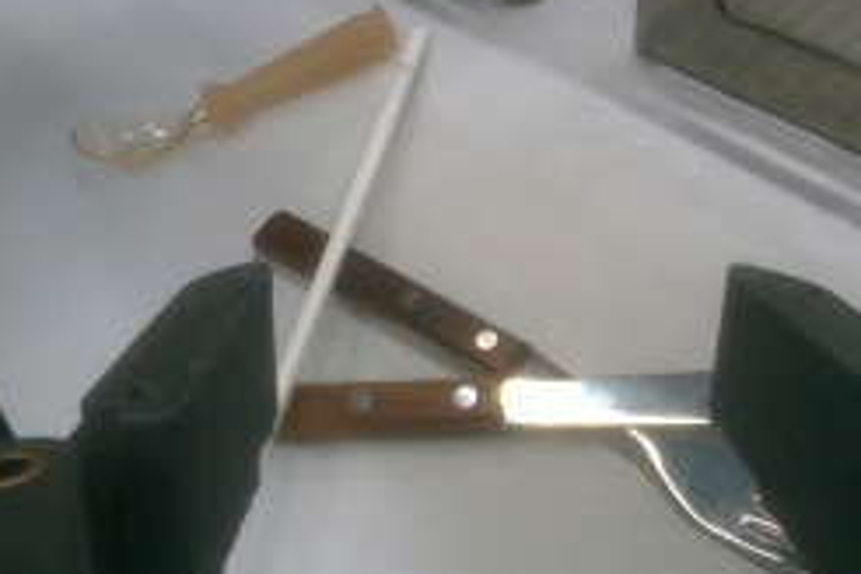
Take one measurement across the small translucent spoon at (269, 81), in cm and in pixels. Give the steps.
True size: about 12.6 cm
Opposite edges: (84, 155), (393, 33)
Apparent size = sqrt((393 - 84)^2 + (155 - 33)^2) = 332 px
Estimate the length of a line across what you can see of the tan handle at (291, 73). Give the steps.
True size: about 8.0 cm
Opposite edges: (203, 114), (391, 28)
Apparent size = sqrt((391 - 203)^2 + (114 - 28)^2) = 207 px
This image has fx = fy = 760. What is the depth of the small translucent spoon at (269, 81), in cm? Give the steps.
Depth = focal length * true size / apparent size = 760 * 12.6 / 332 = 28.8 cm
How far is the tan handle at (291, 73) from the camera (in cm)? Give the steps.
Depth = focal length * true size / apparent size = 760 * 8.0 / 207 = 29.4 cm
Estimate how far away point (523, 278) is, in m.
0.230
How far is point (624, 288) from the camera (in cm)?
22.2
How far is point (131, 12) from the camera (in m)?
0.358
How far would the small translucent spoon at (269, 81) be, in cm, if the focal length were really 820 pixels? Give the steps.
Depth = focal length * true size / apparent size = 820 * 12.6 / 332 = 31.1 cm
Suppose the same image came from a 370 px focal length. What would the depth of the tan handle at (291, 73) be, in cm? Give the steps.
Depth = focal length * true size / apparent size = 370 * 8.0 / 207 = 14.3 cm
